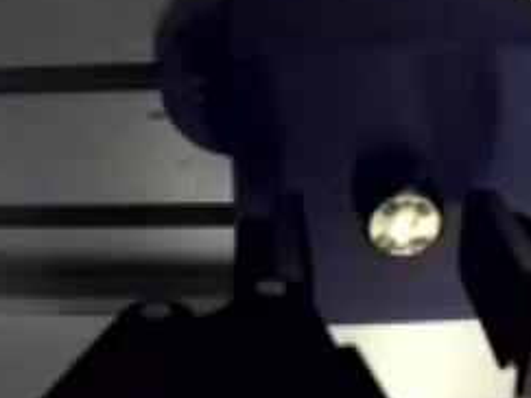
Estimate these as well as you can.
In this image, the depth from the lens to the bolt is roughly 18 cm.
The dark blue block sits 17 cm from the camera.
